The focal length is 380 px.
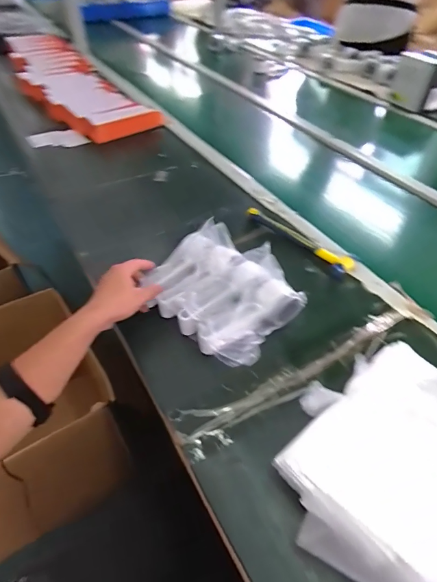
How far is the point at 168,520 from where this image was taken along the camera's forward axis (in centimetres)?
69.7

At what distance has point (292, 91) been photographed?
2232 mm

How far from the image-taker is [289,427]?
0.479 m

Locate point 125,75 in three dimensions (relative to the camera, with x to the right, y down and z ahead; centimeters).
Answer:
(-39.5, -91.6, 163.6)

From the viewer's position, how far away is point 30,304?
1083 millimetres

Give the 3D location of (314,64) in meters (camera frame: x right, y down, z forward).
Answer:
(0.399, -0.941, 1.594)

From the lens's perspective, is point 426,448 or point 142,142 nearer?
point 426,448

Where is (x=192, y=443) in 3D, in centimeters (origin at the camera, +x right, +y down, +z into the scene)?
(-3.3, 18.8, 47.4)

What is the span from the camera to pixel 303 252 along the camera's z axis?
0.735 m

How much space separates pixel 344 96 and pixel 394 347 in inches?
57.24

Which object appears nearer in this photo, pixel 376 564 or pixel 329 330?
pixel 376 564

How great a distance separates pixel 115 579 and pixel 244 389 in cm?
42.3

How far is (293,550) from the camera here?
0.397 m

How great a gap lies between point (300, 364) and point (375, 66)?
4.675ft

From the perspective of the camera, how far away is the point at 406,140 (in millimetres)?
1432

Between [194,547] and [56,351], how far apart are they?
43.8 cm

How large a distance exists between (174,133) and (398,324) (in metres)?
0.816

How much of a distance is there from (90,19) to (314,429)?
2553mm

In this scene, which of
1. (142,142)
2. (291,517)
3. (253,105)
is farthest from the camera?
(253,105)

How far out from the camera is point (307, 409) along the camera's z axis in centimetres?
48.6

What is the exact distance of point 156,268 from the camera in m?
0.633

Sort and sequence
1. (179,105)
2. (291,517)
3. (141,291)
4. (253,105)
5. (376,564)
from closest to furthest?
(376,564) → (291,517) → (141,291) → (253,105) → (179,105)

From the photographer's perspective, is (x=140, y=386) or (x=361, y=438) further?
(x=140, y=386)
